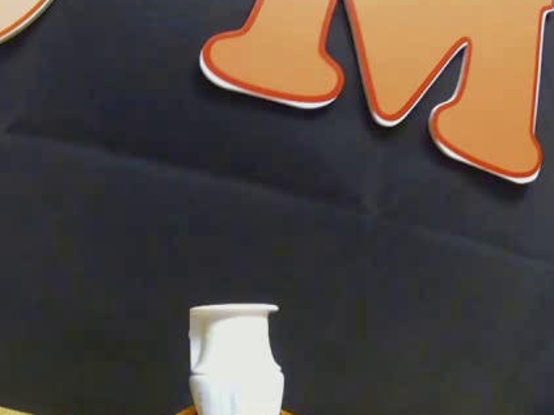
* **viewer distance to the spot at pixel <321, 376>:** 0.413 m.
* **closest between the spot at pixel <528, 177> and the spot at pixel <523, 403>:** The spot at pixel <528, 177>.
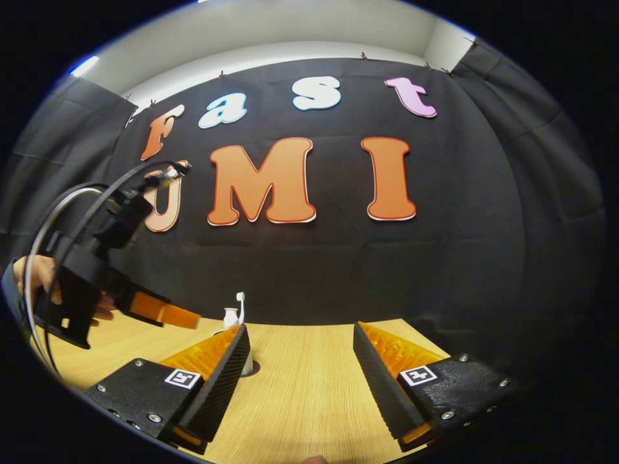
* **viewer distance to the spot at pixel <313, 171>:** 0.570 m.
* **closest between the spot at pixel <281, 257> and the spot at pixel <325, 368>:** The spot at pixel <325, 368>.
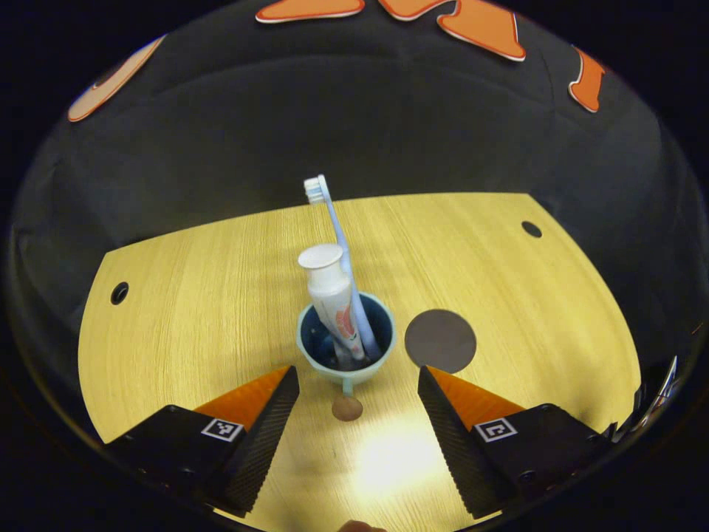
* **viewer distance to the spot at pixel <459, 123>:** 0.319 m.
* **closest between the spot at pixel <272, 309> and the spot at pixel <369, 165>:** The spot at pixel <272, 309>.
